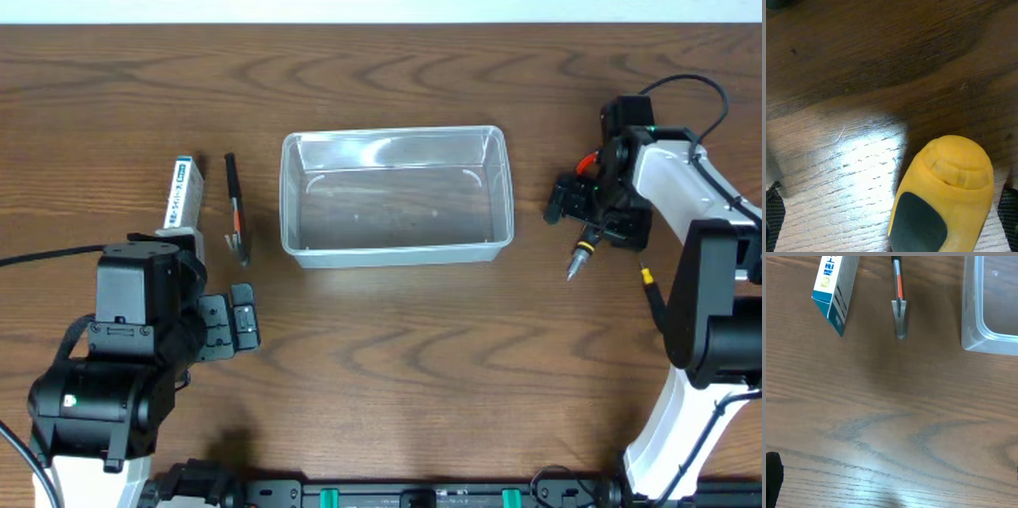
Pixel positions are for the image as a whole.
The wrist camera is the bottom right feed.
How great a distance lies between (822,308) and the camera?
24.7 centimetres

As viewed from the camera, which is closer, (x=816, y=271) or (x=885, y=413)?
(x=885, y=413)

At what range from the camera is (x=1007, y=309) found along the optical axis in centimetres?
31.5

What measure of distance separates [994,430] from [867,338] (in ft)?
0.697

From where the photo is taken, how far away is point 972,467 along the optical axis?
0.293 metres

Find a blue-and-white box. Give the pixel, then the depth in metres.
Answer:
(836, 287), 0.245 metres

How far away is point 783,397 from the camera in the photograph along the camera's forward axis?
12.05 inches

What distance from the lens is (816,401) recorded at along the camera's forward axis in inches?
12.01

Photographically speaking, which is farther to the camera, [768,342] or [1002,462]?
[768,342]

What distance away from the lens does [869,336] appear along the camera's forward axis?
1.029 ft

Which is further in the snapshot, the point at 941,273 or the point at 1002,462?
the point at 941,273

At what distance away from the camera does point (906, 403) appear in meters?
0.303

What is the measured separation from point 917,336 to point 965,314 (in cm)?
6.9

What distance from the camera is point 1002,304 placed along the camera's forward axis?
1.037 feet

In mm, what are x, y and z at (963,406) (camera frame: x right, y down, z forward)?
(97, 34, 301)

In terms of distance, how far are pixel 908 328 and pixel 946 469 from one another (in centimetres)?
19.6

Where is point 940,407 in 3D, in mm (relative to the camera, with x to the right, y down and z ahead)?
(66, 34, 302)

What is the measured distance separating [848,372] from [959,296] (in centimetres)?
18.9
